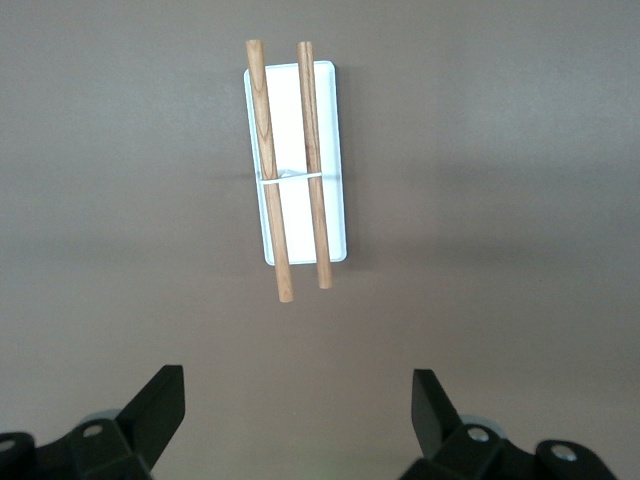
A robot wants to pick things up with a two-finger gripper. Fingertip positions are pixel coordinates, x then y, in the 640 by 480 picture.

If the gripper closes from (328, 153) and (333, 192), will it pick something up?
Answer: No

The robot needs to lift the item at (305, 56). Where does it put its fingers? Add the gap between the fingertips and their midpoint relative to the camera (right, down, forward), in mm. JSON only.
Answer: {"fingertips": [[296, 155], [299, 195]], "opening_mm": 39, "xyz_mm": [-25, -67, 379]}

